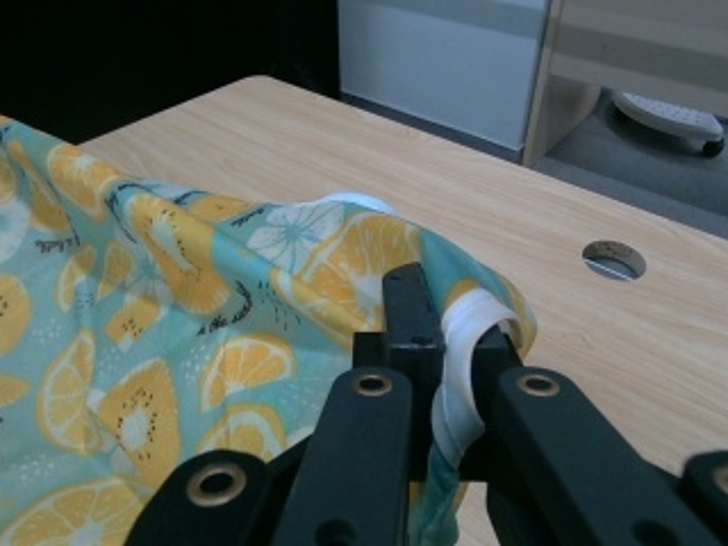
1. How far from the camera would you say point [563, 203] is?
approximately 0.453 m
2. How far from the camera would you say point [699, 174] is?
approximately 1.504 m
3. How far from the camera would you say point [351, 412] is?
approximately 0.065 m
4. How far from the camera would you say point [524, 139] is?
approximately 1.493 m
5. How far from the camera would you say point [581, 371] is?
approximately 0.316 m
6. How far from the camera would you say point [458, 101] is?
approximately 1.535 m
